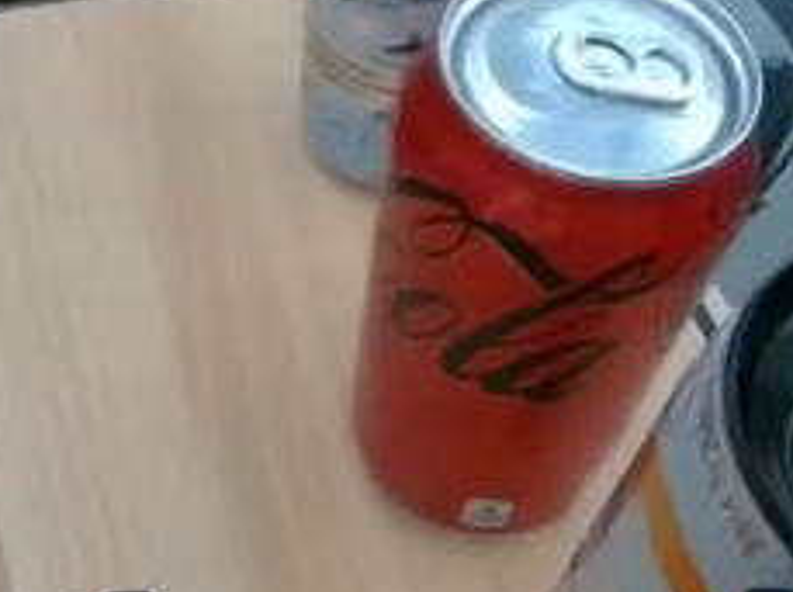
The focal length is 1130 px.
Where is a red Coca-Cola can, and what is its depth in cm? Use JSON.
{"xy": [555, 223], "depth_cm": 17.8}
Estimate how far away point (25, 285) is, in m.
0.303
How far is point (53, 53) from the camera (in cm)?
34.7
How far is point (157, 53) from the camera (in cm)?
35.1
